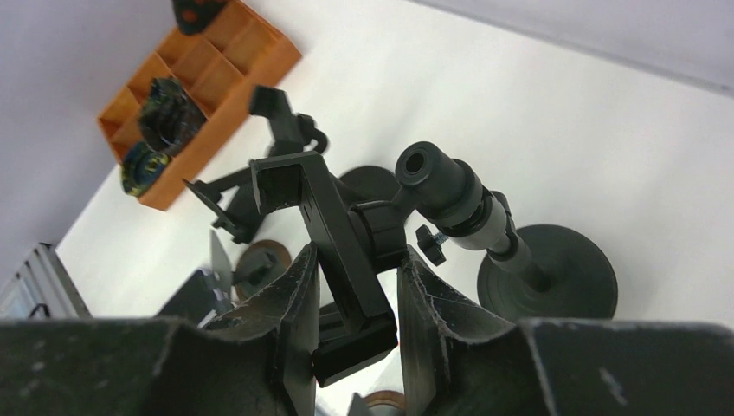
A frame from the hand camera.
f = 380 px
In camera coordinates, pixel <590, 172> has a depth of 386 mm.
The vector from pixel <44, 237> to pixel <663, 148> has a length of 1020 mm.
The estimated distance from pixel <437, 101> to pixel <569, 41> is 166 mm.
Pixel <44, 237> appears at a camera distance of 746 mm.
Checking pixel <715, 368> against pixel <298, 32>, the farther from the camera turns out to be pixel <298, 32>.
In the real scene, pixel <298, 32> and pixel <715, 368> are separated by 683 mm, point to point.
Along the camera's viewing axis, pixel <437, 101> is 482 mm out.
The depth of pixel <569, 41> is 438 mm.
